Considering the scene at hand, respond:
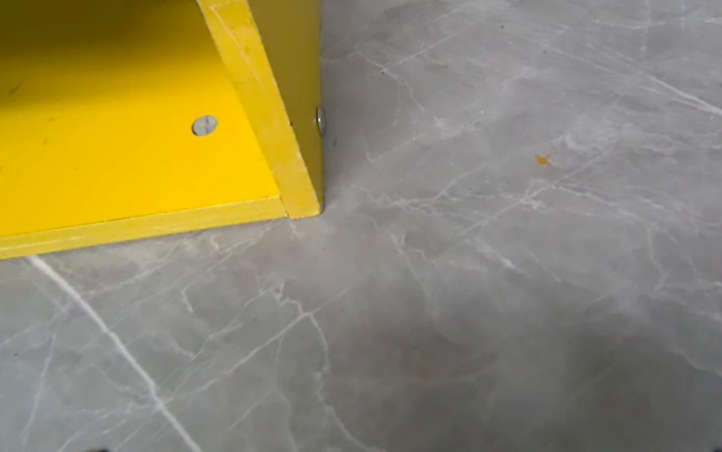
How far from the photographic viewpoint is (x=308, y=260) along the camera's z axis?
20.8cm

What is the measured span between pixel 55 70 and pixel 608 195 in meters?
0.228

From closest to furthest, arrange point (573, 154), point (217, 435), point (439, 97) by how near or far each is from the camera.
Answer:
1. point (217, 435)
2. point (573, 154)
3. point (439, 97)

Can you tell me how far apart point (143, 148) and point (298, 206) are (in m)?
0.066

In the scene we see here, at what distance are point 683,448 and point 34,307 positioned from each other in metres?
0.207

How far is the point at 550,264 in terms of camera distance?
0.193 meters

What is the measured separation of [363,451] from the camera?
176mm

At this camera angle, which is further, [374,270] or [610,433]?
[374,270]

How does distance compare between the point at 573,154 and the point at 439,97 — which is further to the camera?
the point at 439,97

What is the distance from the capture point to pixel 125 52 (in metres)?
0.253

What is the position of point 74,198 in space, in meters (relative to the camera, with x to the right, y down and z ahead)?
(-0.101, -0.011, 0.221)

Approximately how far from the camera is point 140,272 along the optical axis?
21.7 cm

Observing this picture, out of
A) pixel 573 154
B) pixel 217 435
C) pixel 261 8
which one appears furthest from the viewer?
pixel 573 154

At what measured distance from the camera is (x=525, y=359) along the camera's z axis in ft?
0.591

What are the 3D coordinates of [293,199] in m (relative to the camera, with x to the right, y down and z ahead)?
(-0.022, -0.010, 0.207)

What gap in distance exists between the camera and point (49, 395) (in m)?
0.200

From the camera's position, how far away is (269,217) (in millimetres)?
215

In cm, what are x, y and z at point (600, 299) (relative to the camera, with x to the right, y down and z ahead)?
(7.6, 2.0, 18.5)

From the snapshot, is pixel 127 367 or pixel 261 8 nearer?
pixel 261 8

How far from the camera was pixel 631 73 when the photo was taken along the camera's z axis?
225 mm

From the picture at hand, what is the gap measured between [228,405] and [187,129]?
9.6 centimetres

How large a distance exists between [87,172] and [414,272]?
126mm

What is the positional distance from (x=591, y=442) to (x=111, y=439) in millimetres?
138
